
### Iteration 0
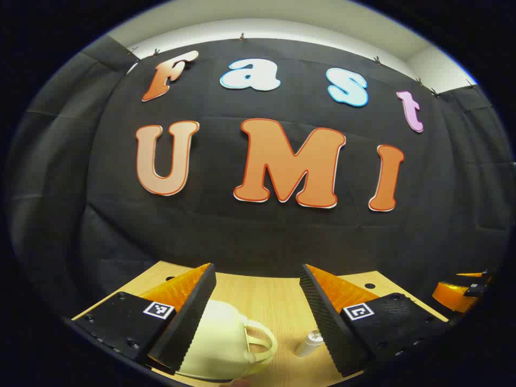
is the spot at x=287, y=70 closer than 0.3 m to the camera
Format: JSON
{"value": false}

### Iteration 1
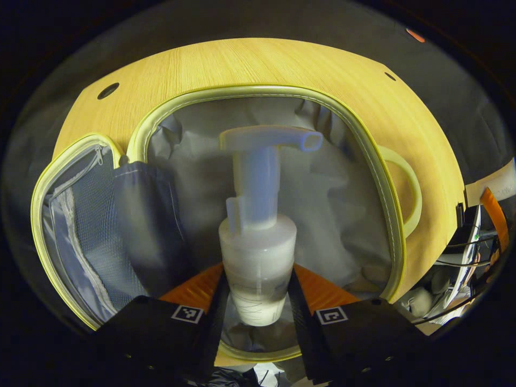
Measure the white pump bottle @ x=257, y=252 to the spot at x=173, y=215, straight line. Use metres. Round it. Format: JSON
{"value_m": 0.12}
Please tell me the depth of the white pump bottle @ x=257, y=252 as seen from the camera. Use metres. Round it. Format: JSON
{"value_m": 0.08}
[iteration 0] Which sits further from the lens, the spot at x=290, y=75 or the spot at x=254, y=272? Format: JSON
{"value": "spot at x=254, y=272"}
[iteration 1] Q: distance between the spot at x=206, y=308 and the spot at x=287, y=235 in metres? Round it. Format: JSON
{"value_m": 0.06}
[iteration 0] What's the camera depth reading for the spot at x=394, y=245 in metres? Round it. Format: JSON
{"value_m": 0.58}
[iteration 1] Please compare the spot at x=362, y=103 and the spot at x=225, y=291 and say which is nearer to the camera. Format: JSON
{"value": "spot at x=225, y=291"}
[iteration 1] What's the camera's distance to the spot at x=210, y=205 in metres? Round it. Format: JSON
{"value_m": 0.17}
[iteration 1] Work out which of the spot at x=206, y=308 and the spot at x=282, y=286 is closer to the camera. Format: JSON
{"value": "spot at x=206, y=308"}
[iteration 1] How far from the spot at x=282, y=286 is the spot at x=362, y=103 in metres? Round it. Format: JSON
{"value_m": 0.40}
